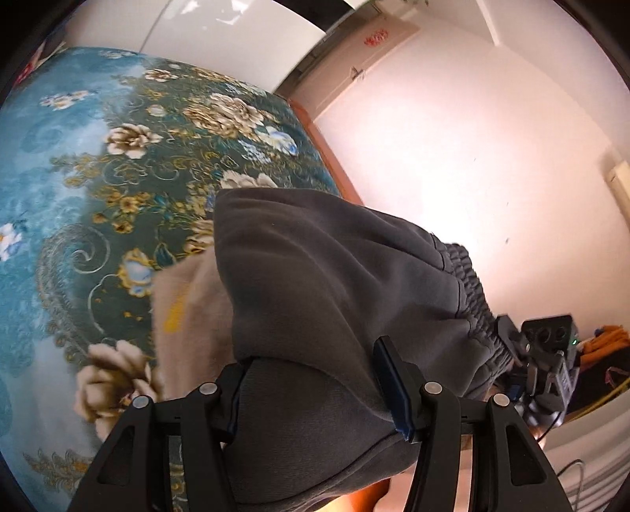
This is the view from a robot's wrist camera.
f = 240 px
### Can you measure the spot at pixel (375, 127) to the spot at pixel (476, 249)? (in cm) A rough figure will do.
147 centimeters

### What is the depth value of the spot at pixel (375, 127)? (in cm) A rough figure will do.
199 centimeters

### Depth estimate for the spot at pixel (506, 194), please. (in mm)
1331 millimeters

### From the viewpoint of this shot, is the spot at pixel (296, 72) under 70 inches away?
no

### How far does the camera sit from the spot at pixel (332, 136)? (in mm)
2337 millimeters

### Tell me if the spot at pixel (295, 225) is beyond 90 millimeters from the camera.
yes

